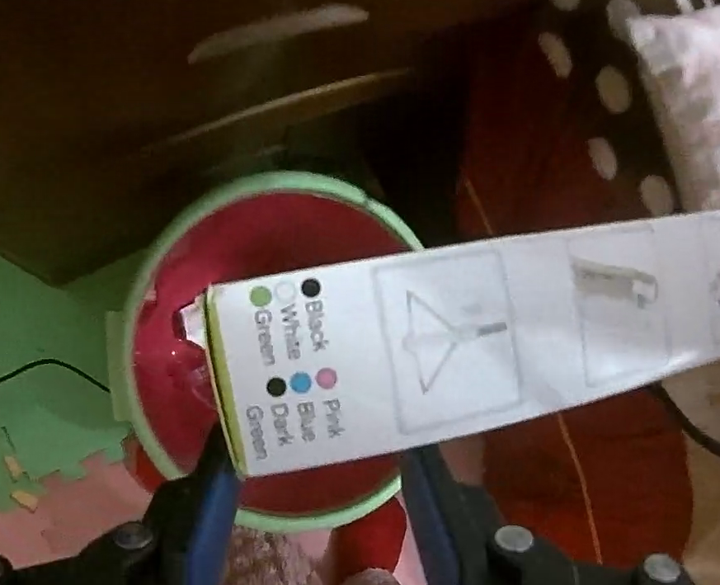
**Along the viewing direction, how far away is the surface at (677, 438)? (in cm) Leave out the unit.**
38.0

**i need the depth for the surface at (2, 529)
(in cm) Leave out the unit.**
44.8

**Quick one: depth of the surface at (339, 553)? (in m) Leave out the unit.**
0.562

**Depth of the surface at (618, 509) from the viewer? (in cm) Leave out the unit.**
48.1

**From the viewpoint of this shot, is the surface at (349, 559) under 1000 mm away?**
Yes.

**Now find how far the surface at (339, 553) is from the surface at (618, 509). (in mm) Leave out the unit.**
337

